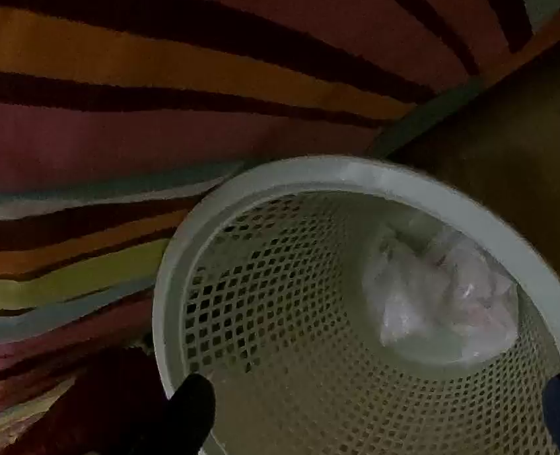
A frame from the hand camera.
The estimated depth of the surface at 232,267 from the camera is 25.5 cm.
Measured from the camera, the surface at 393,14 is 11.5 cm away.
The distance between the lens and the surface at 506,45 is 16.8 cm.
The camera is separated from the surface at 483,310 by 30.0 cm.
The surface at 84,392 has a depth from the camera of 34.5 cm.
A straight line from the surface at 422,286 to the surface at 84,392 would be 33.8 cm long.
